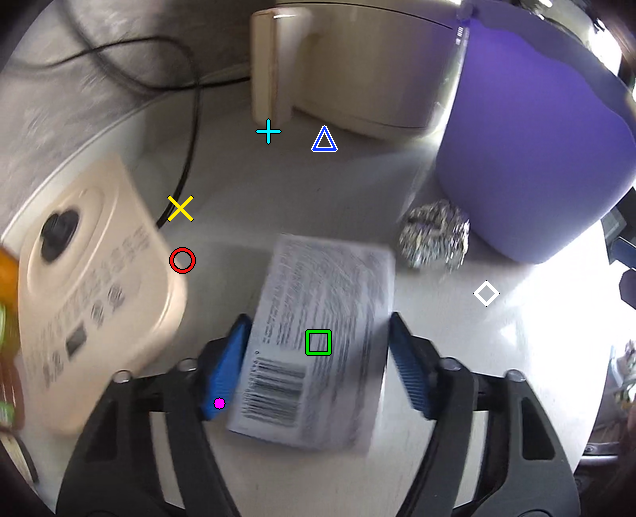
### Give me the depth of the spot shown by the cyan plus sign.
21.0 cm

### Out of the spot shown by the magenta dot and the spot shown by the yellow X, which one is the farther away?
The spot shown by the yellow X

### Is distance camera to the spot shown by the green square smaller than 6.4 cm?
No

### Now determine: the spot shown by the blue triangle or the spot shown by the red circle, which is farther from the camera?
The spot shown by the blue triangle

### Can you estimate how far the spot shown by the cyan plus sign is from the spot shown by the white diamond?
22.8 cm

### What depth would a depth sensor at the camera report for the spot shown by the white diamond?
13.3 cm

